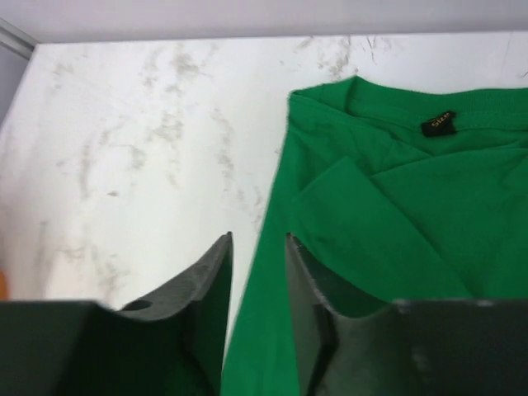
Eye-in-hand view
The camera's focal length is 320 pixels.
Which way, right or left, should the small black size label be shifted to be centred horizontally in the image?
left

Quick check: is the green cloth at pixel (413, 214) to the right of the end effector?
Yep

If someone slid the green cloth at pixel (413, 214) over to the small black size label, would it travel up or down in the frame?
up

